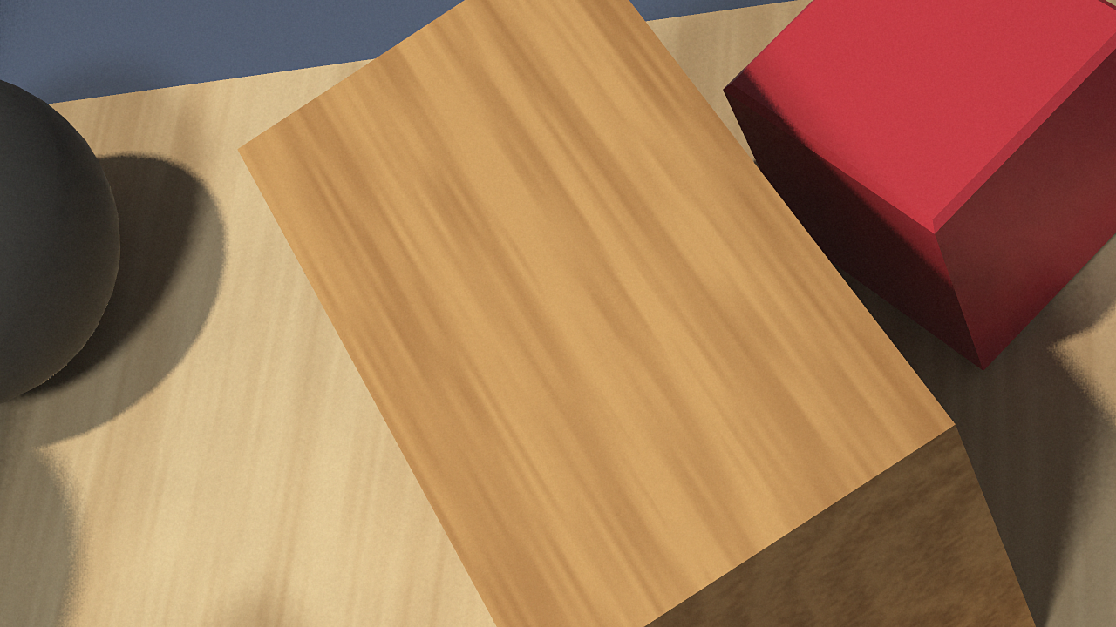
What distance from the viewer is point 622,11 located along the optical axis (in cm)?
29.6

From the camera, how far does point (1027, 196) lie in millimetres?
306

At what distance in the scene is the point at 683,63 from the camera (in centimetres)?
38.1

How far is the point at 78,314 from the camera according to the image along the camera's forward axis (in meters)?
0.369

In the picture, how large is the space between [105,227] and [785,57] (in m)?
0.130

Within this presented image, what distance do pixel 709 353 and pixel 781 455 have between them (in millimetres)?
18

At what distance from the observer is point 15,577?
374 mm

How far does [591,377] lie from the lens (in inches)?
10.51

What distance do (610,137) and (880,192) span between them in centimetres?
4.3

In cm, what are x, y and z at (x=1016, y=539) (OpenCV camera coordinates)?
(6.9, 3.4, 31.4)

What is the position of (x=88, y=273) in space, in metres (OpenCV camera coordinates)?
(-0.083, -0.007, 0.367)

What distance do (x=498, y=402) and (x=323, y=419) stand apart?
10.5cm

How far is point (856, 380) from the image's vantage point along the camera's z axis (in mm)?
254

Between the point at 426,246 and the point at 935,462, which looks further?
the point at 426,246

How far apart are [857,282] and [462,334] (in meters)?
0.093

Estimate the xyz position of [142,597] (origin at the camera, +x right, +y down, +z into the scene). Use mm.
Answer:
(-73, 50, 363)

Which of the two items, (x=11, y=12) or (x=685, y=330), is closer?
(x=685, y=330)

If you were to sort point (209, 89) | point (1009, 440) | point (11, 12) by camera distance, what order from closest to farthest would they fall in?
1. point (1009, 440)
2. point (209, 89)
3. point (11, 12)

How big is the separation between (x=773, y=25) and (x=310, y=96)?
0.094 meters

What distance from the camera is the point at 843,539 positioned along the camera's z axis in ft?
0.835

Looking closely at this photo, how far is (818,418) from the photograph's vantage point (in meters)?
0.253

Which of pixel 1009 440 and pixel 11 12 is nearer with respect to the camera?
pixel 1009 440

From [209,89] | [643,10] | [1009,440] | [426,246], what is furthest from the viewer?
[209,89]
